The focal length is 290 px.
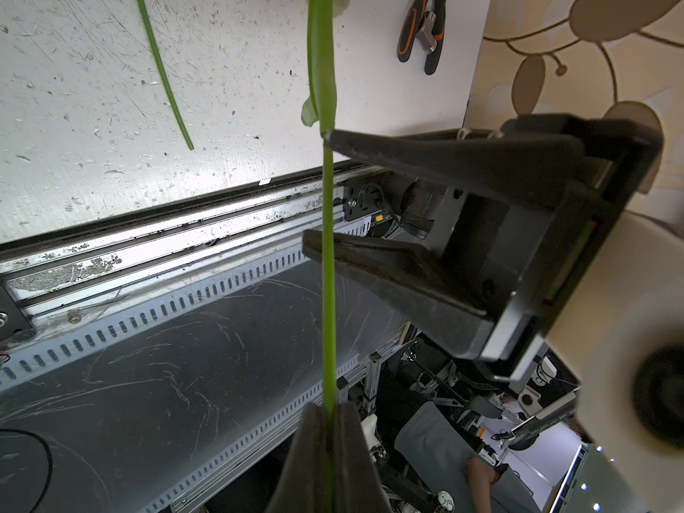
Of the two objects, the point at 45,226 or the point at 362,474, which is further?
the point at 45,226

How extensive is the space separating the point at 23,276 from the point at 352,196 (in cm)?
40.8

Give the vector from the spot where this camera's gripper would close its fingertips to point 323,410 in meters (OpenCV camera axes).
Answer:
(-0.002, -0.006, -0.007)

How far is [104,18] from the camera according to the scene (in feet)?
0.74

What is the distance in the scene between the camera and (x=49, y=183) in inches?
9.59

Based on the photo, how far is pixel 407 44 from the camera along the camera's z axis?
0.42 metres

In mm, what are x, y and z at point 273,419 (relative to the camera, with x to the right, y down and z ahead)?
(-151, 337, 625)

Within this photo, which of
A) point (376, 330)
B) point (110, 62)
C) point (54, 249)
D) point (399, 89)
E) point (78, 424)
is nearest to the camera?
point (110, 62)

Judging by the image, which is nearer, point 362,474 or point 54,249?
point 362,474

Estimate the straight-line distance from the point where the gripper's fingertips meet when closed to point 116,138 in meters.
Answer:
0.31

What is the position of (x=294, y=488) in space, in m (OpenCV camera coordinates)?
(-0.010, 0.046, 0.061)

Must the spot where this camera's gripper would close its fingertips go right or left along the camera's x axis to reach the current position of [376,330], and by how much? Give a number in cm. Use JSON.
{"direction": "right", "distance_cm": 9.5}

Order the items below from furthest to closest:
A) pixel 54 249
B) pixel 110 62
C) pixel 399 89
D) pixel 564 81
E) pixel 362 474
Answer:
1. pixel 564 81
2. pixel 399 89
3. pixel 54 249
4. pixel 110 62
5. pixel 362 474

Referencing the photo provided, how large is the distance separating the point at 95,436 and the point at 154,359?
0.395ft

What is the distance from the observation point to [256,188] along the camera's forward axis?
1.267 feet

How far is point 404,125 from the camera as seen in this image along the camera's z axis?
0.51 m

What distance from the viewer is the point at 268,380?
0.55 m

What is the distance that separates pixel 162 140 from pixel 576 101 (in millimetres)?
695

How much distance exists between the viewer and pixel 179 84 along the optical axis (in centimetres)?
27.6

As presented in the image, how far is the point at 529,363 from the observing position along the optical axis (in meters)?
0.13

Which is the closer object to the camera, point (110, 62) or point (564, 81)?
point (110, 62)

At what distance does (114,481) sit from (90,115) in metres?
0.48

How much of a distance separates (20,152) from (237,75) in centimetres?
20.2

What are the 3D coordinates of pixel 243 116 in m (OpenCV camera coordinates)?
(-0.116, -0.152, 0.329)

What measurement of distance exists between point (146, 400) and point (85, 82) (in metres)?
0.37

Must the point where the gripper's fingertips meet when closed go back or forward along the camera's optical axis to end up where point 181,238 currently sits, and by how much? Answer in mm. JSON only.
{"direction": "forward", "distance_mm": 239}

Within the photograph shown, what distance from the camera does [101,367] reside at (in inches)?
13.12
